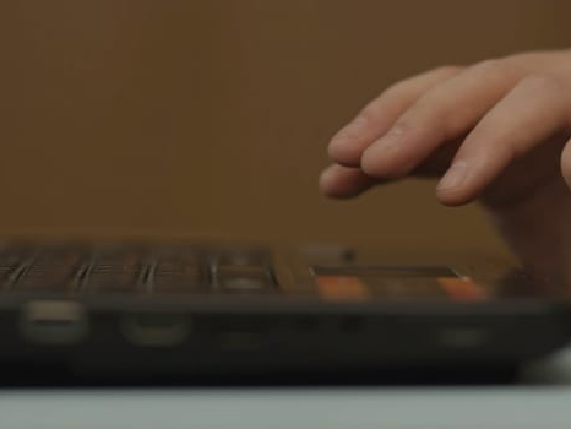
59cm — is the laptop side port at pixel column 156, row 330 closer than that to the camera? yes
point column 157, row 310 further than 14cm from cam yes
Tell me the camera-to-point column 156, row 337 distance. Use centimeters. around 32.9cm
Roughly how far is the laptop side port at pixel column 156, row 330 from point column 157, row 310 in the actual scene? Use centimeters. around 0.5cm
